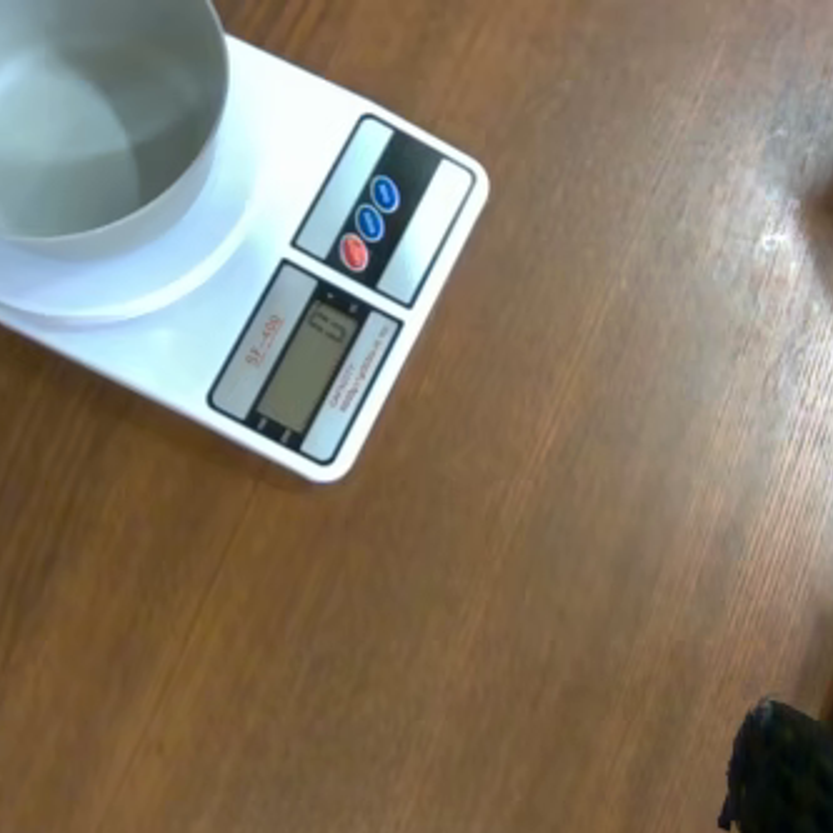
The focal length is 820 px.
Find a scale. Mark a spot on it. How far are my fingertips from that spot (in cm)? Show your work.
Where the fingertips would meet: pixel (358, 739), depth ~ 9.5 cm
Scale: pixel (251, 316), depth ~ 32.4 cm
Forward = object depth - fingertip depth = 32.4 - 9.5 = 22.9 cm
Right of the fingertips ~ -4.5 cm
Down from the fingertips ~ -8.8 cm
Straight-line distance = sqrt(forward**2 + right**2 + down**2) = sqrt(22.9**2 + (-4.5)**2 + (-8.8)**2) = 24.9 cm
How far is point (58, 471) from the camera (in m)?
0.34
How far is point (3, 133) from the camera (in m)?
0.31
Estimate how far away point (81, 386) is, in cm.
34.1
